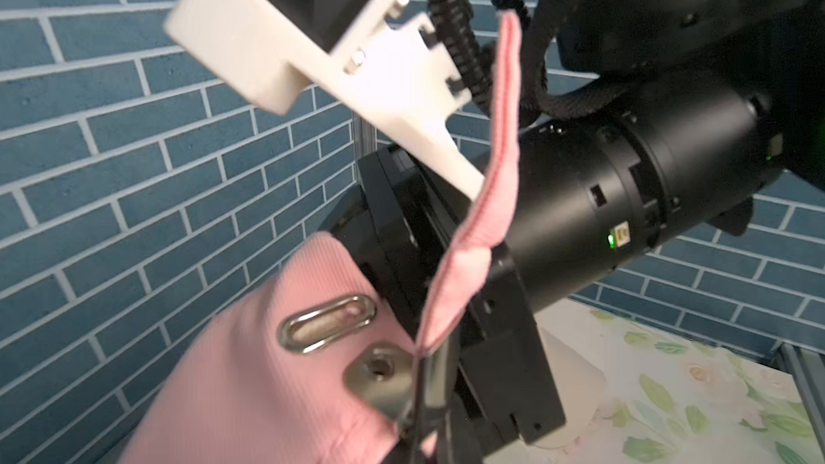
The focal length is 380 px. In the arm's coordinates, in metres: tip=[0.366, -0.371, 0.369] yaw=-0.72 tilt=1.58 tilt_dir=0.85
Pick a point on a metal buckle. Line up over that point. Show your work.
Metal buckle: pixel (327, 322)
Going straight down, the gripper lands at: (427, 400)
Offset right in the image ~ -0.026 m
Offset up in the image ~ 0.009 m
Image right, in the arm's axes = (cos(yaw), sin(yaw)) = (cos(-0.72), sin(-0.72)) = (0.752, -0.659)
Image up, in the arm's axes = (-sin(yaw), cos(yaw)) = (0.659, 0.752)
Move = offset right * image right + offset up * image up = -0.026 * (0.752, -0.659) + 0.009 * (0.659, 0.752) = (-0.014, 0.024) m
New position = tip + move = (0.366, -0.371) + (-0.014, 0.024) = (0.352, -0.347) m
Distance to move = sqrt((-0.014)**2 + 0.024**2) = 0.028 m
Lined up before moving (within 0.02 m)? 0.028 >= 0.02, so no
